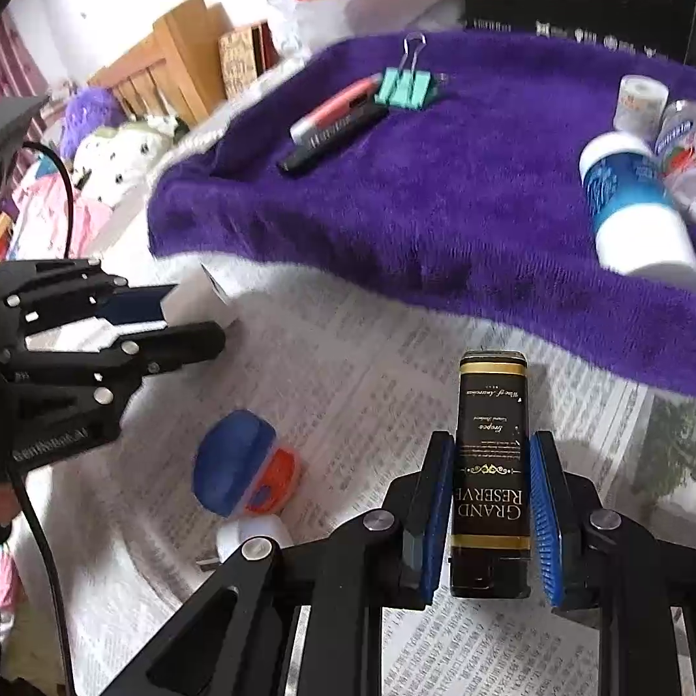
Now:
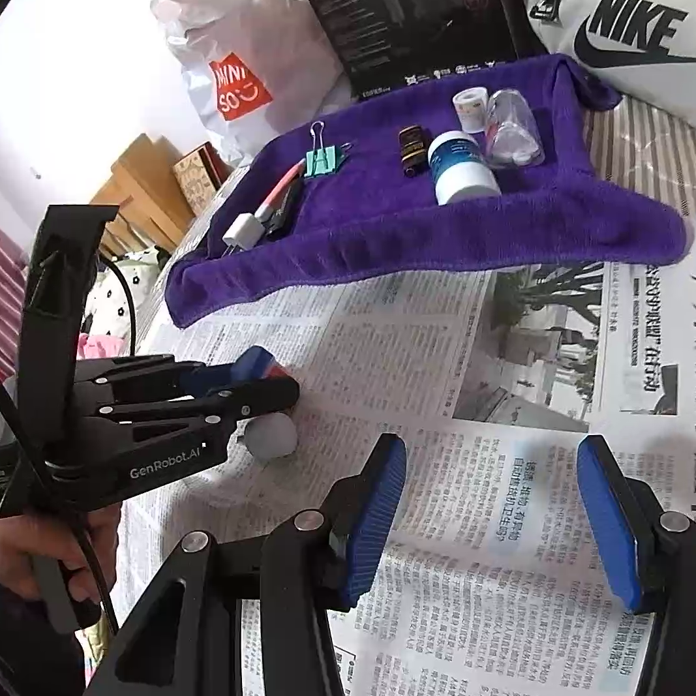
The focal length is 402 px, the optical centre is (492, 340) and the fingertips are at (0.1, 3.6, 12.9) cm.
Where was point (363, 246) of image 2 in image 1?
[463, 272]
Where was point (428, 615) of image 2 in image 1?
out of view
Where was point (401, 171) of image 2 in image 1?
[522, 153]
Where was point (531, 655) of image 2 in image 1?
out of view
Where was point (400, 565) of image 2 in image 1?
out of view
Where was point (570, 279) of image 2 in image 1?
out of view
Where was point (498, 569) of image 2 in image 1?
out of view
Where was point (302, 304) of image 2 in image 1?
[331, 307]
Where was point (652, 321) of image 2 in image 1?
out of view
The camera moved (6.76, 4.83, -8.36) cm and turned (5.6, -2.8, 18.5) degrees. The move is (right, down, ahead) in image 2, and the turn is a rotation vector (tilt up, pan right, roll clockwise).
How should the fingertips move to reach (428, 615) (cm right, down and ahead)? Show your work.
Same point in image 1: out of view, so can't triangulate
Depth ≈ 12.3 cm
Right of the camera ≈ -2.4 cm
Down from the camera ≈ 10.2 cm
Offset = (right, down, depth) - fingertips = (-2.4, 10.2, 12.3) - (0.1, 3.6, 12.9) = (-2.5, 6.6, -0.6) cm
Would the fingertips close on that exact spot? no
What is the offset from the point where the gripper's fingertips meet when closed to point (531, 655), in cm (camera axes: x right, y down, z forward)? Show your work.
Same point in image 1: out of view, so can't triangulate
Depth ≈ 11.0 cm
Right of the camera ≈ 1.4 cm
Down from the camera ≈ 11.2 cm
Offset = (right, down, depth) - fingertips = (1.4, 11.2, 11.0) - (0.1, 3.6, 12.9) = (1.3, 7.6, -1.9) cm
Would the fingertips close on that exact spot? no
